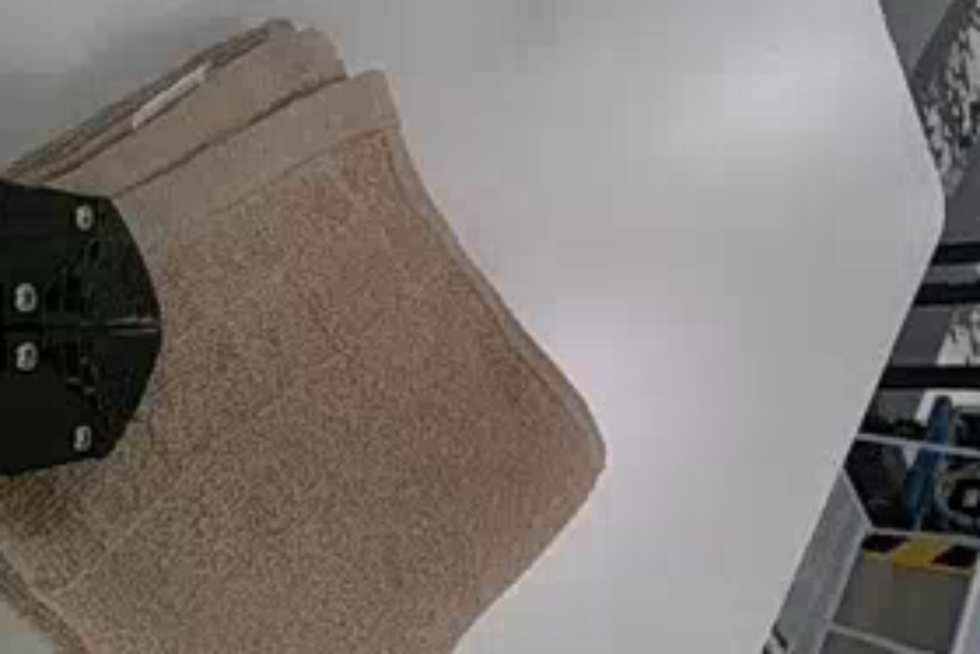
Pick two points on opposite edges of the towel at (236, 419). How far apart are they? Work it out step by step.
Real size ≈ 16.6 cm
Endpoints: (30, 617), (442, 224)
Size in pixels = √((442 − 30)² + (617 − 224)²) = 569 px
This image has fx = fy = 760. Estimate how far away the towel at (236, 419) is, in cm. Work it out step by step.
Depth = focal length × real size ÷ size in pixels = 760 × 16.6 ÷ 569 = 22.2 cm
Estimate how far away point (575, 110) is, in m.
0.35
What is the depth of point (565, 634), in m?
0.33
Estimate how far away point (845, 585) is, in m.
2.01
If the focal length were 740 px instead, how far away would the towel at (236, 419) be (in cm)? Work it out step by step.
Depth = focal length × real size ÷ size in pixels = 740 × 16.6 ÷ 569 = 21.6 cm
